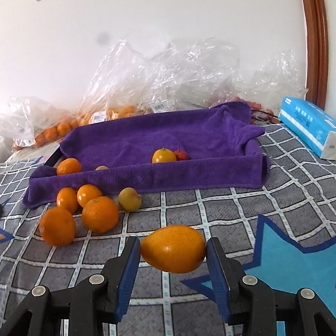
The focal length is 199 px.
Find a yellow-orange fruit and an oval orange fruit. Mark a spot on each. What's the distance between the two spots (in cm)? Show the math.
Yellow-orange fruit: pixel (164, 156), depth ≈ 24.8 cm
Oval orange fruit: pixel (173, 248), depth ≈ 10.5 cm
Gap across the image ≈ 7.7 cm
Depth gap = 24.8 - 10.5 = 14.3 cm
Total distance = √(gap across the image² + depth gap²) = √(7.7² + 14.3²) = 16.2 cm
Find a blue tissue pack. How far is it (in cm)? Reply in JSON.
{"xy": [316, 131], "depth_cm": 25.7}
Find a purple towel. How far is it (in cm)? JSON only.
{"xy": [156, 172], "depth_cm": 23.1}
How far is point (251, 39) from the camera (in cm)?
40.4
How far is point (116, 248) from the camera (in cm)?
18.3
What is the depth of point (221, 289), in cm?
7.6
